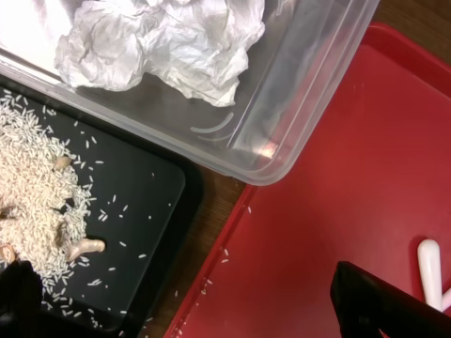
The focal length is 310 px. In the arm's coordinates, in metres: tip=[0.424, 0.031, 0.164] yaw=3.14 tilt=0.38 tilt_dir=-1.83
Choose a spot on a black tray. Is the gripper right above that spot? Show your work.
Black tray: at (145, 175)
Where the gripper would land: (165, 191)
Gap right in the picture ≈ -0.017 m
Gap up in the picture ≈ 0.014 m
Picture right, in the arm's axes = (cos(yaw), sin(yaw)) = (cos(3.14), sin(3.14)) = (-1.000, 0.002)
Picture up, in the arm's axes = (-sin(yaw), cos(yaw)) = (-0.002, -1.000)
Move = gap right * picture right + gap up * picture up = -0.017 * (-1.000, 0.002) + 0.014 * (-0.002, -1.000) = (0.017, -0.014) m
Goal = tip + move = (0.424, 0.031) + (0.017, -0.014) = (0.441, 0.017) m
Distance to move = sqrt(0.017^2 + (-0.014)^2) = 0.022 m
Lined up (within 0.02 m)? 0.022 >= 0.02, so no
